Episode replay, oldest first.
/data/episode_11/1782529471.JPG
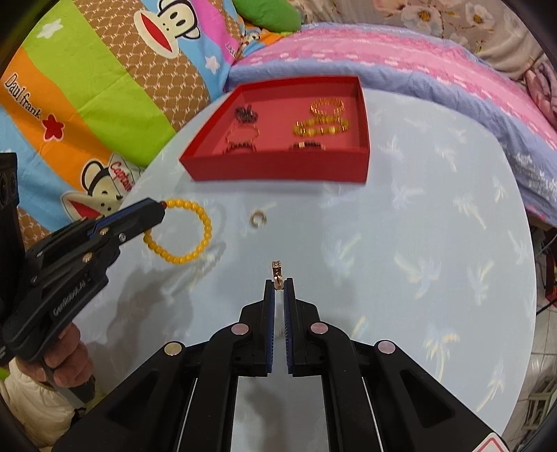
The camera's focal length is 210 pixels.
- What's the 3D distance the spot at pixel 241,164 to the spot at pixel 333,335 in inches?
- 8.8 in
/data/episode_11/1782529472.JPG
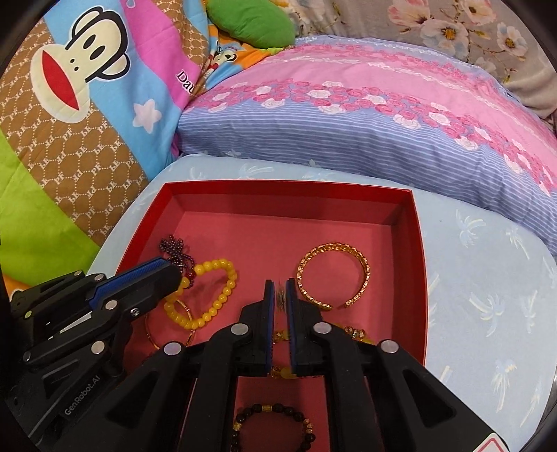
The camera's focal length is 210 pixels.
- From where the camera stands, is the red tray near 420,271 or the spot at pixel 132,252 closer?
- The red tray near 420,271
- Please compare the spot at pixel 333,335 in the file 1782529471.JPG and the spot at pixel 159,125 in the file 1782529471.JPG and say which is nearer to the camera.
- The spot at pixel 333,335 in the file 1782529471.JPG
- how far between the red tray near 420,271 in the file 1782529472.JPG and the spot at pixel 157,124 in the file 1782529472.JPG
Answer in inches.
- 16.1 in
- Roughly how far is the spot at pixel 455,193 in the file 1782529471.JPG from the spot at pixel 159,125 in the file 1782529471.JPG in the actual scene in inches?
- 21.5 in
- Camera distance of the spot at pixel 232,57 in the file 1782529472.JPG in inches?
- 17.0 in
